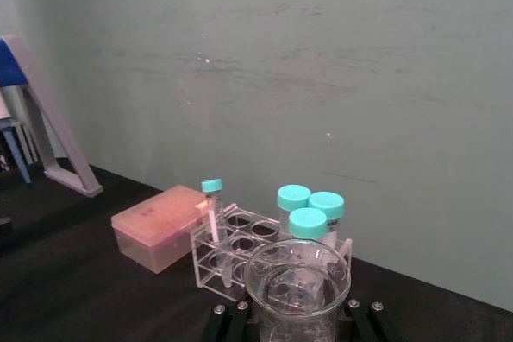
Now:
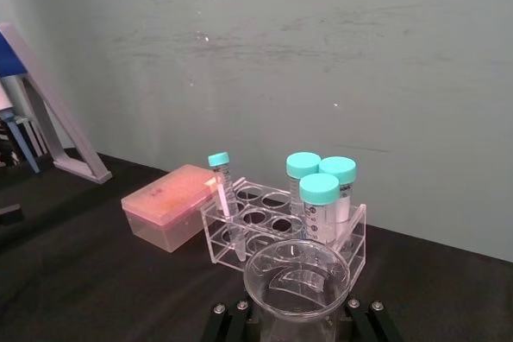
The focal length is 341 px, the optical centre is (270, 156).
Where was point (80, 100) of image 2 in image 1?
[76, 109]
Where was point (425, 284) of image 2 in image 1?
[405, 321]
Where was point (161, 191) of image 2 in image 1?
[152, 211]
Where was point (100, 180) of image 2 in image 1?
[90, 194]
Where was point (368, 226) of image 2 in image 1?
[353, 259]
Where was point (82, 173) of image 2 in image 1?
[73, 185]
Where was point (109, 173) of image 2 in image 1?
[100, 187]
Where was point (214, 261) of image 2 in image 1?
[199, 285]
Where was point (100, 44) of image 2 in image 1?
[101, 57]
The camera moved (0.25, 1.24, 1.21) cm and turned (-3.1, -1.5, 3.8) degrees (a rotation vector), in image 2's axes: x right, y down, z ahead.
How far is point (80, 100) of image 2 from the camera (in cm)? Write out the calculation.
In image 1: (76, 109)
Lens distortion: small
Corrected for the turn = (76, 109) rotated by (3.1, 1.5, -3.8) degrees = (83, 104)
Shift in y = 104 - 100 = 4 px, too small to triangulate
Depth ≈ 123.4 cm
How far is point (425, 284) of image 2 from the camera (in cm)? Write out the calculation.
In image 1: (405, 321)
Lens distortion: small
Corrected for the turn = (405, 321) rotated by (3.1, 1.5, -3.8) degrees = (422, 291)
Shift in y = 291 - 284 = 7 px, too small to triangulate
Depth ≈ 33.0 cm
